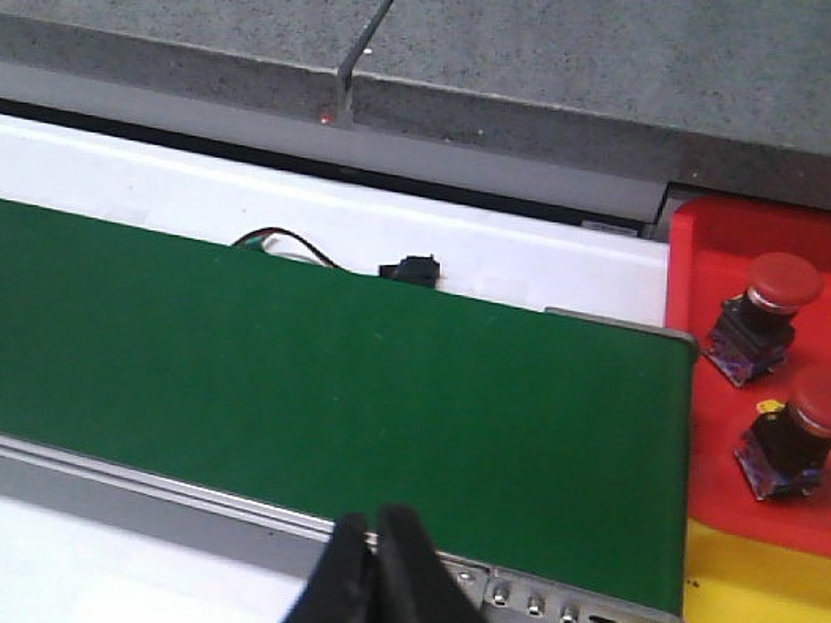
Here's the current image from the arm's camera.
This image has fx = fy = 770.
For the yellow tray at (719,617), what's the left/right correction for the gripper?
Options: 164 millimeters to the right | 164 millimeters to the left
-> 164 millimeters to the right
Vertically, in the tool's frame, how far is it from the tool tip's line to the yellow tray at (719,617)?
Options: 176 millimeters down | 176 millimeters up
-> 176 millimeters down
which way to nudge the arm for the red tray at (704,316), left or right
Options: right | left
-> right
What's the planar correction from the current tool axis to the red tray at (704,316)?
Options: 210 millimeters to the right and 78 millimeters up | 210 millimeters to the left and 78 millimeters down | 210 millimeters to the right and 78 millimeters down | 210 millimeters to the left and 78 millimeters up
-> 210 millimeters to the right and 78 millimeters down
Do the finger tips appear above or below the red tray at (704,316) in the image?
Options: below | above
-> below
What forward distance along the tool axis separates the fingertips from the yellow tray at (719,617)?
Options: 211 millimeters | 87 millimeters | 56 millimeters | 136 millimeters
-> 211 millimeters
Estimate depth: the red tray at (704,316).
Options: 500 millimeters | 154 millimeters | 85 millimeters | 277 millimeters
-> 500 millimeters
